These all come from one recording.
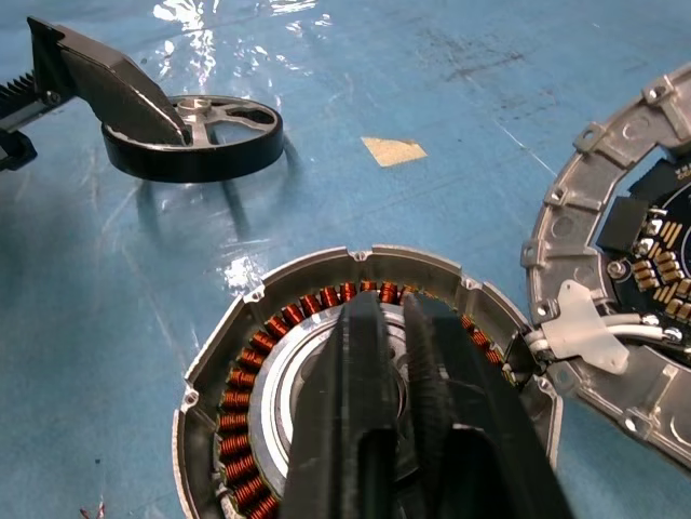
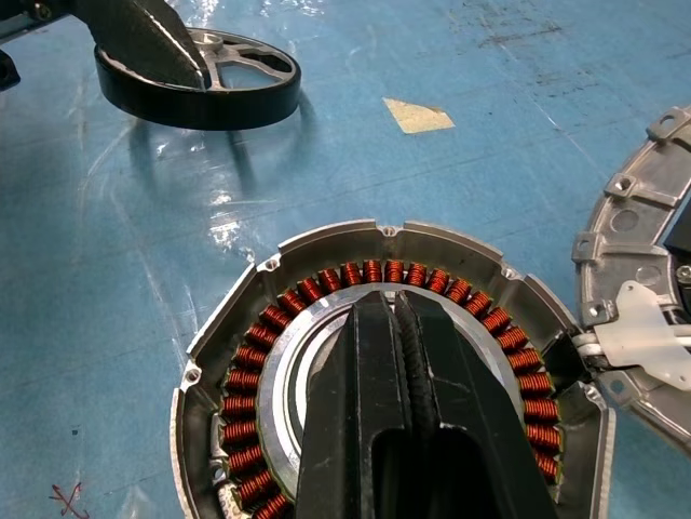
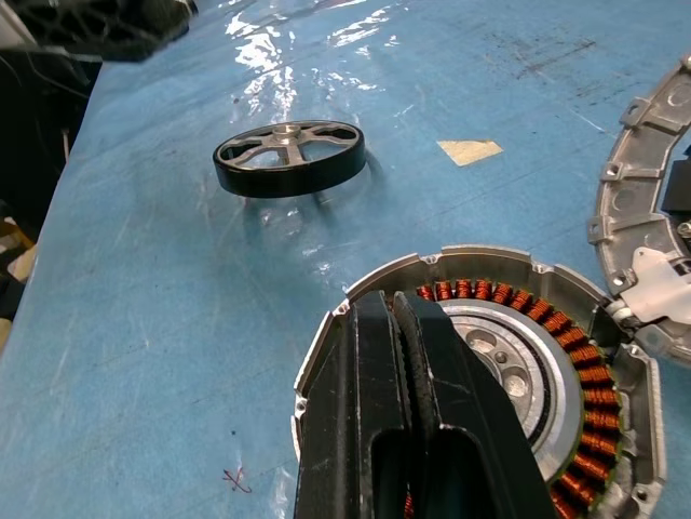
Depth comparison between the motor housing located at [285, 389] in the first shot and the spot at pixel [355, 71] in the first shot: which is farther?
The spot at pixel [355, 71] in the first shot sits farther back.

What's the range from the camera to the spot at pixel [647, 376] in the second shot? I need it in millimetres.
The camera is 90 millimetres from the spot at pixel [647, 376] in the second shot.

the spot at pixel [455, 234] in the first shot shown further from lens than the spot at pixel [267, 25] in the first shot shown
no

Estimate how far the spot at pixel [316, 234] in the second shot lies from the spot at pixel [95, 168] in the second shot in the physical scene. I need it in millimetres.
It's about 116 millimetres.

